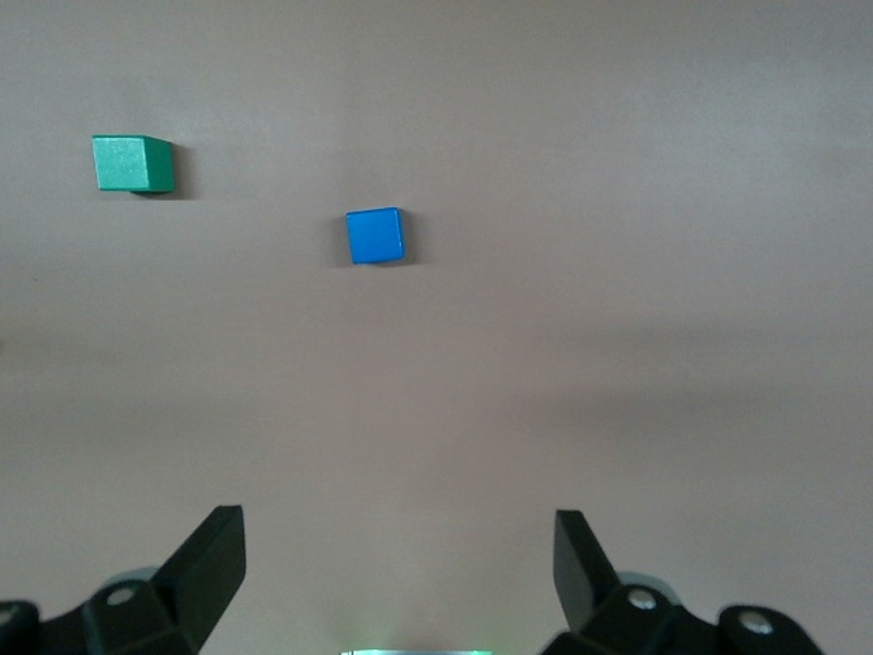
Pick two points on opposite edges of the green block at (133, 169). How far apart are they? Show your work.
Real span: about 5.0 cm
Edge pixels: (133, 135), (133, 191)
Span in pixels = 191 - 135 = 56 px
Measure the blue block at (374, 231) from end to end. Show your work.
Real span: about 5.0 cm
Edge pixels: (372, 209), (378, 262)
Span in pixels = sqrt((378 - 372)^2 + (262 - 209)^2) = 53 px
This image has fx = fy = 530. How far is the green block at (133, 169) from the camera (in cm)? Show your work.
Distance = focal length * real span / span in pixels = 530 * 5.0 / 56 = 47.3 cm
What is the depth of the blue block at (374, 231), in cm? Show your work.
Distance = focal length * real span / span in pixels = 530 * 5.0 / 53 = 50.0 cm
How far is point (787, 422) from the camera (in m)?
0.60
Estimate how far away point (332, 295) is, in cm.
56.6
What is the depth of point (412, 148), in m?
0.54
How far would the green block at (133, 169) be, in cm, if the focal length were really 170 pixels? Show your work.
Distance = focal length * real span / span in pixels = 170 * 5.0 / 56 = 15.2 cm
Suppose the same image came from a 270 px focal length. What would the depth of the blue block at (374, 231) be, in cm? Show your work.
Distance = focal length * real span / span in pixels = 270 * 5.0 / 53 = 25.5 cm
